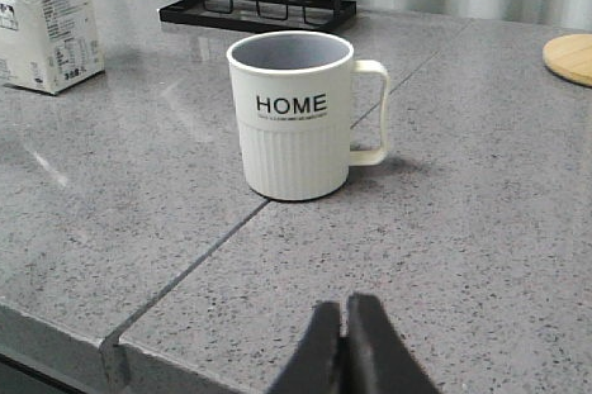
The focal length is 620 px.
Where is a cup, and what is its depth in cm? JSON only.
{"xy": [292, 76], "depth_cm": 37.5}
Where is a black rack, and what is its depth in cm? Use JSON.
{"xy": [255, 10], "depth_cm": 82.1}
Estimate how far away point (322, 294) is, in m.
0.346
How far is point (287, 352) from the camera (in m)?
0.309
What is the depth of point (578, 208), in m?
0.415
